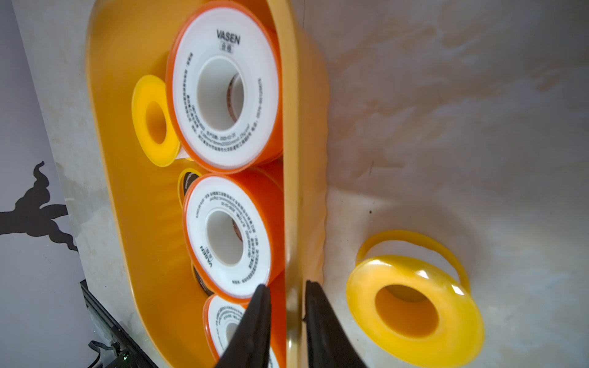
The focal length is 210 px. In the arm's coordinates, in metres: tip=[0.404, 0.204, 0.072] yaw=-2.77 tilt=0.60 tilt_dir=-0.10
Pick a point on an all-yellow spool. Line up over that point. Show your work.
All-yellow spool: pixel (430, 331)
Where the gripper would land: (330, 244)
Gap right in the image: about 0.058 m
Gap up in the image: about -0.018 m
Image right, in the arm's axes = (cos(yaw), sin(yaw)) = (cos(-2.77), sin(-2.77)) = (-0.932, -0.363)
Image up, in the arm's axes = (-sin(yaw), cos(yaw)) = (0.363, -0.932)
Move = gap right * image right + gap up * image up = 0.058 * (-0.932, -0.363) + (-0.018) * (0.363, -0.932) = (-0.061, -0.004) m
Target = tip + move = (0.404, 0.204) + (-0.061, -0.004) = (0.343, 0.200) m
Length of the move = sqrt((-0.061)^2 + (-0.004)^2) = 0.061 m
Lined up to begin with (within 0.02 m)? 0.061 >= 0.02, so no
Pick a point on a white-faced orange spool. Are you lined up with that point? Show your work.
White-faced orange spool: pixel (224, 59)
Where the gripper would land: (330, 244)
Gap right in the image: about -0.042 m
Gap up in the image: about 0.102 m
Image right, in the arm's axes = (cos(yaw), sin(yaw)) = (cos(-2.77), sin(-2.77)) = (-0.932, -0.363)
Image up, in the arm's axes = (-sin(yaw), cos(yaw)) = (0.363, -0.932)
Move = gap right * image right + gap up * image up = -0.042 * (-0.932, -0.363) + 0.102 * (0.363, -0.932) = (0.076, -0.080) m
Target = tip + move = (0.404, 0.204) + (0.076, -0.080) = (0.480, 0.124) m
Length of the move = sqrt(0.076^2 + (-0.080)^2) = 0.110 m
Lined up (within 0.02 m)? 0.110 >= 0.02, so no
